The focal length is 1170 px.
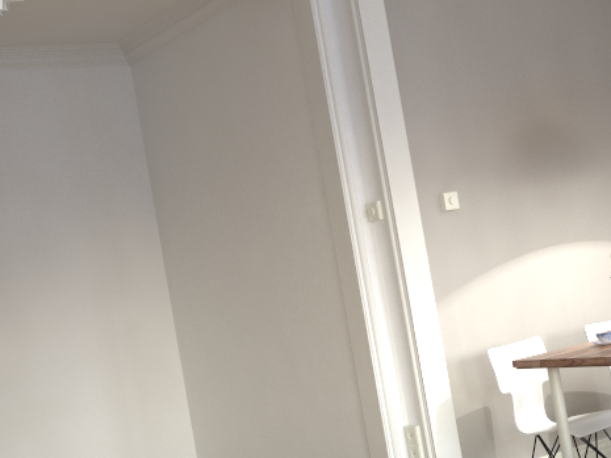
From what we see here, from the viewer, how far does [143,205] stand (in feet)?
22.7

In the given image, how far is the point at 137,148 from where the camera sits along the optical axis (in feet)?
22.8

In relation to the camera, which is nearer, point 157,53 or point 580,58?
point 580,58

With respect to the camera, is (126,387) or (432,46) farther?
(126,387)

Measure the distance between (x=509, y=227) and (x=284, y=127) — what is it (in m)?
1.22

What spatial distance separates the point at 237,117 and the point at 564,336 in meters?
2.01

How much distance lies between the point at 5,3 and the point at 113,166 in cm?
494

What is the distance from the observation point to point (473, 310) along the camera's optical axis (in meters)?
5.61

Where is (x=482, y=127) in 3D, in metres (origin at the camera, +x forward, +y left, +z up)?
(5.79, -0.88, 0.50)

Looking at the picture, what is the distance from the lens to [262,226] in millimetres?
5949

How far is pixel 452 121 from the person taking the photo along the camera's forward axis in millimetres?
5689

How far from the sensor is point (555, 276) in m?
5.92

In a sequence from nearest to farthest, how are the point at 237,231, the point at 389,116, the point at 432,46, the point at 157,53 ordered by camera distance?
the point at 389,116
the point at 432,46
the point at 237,231
the point at 157,53

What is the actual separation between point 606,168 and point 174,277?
99.9 inches

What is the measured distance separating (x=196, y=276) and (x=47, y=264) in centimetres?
84

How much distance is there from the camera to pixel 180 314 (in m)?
6.85

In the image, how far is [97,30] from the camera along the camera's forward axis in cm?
651

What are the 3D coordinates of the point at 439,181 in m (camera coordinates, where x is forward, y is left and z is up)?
(5.60, -0.64, 0.23)

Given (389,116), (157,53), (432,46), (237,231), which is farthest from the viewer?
(157,53)

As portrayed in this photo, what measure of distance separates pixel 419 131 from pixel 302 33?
728 mm

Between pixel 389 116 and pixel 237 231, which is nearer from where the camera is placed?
pixel 389 116

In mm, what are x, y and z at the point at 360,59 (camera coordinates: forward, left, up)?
(5287, -249, 764)

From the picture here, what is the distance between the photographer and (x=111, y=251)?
267 inches
